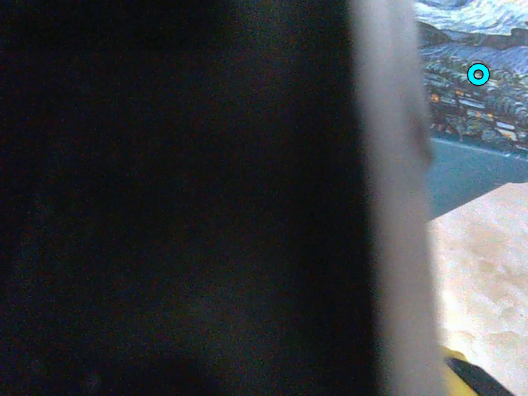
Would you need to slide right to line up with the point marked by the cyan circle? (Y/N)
Y
